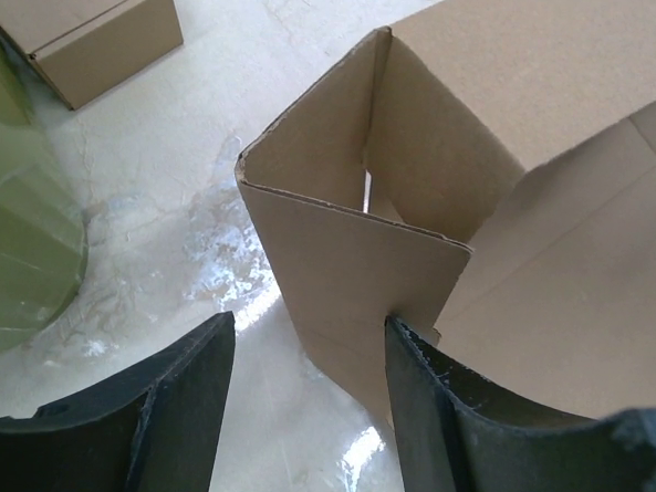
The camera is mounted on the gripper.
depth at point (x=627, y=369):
28.7 cm
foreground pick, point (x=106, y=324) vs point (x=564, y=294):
point (x=106, y=324)
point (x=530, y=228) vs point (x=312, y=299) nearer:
point (x=312, y=299)
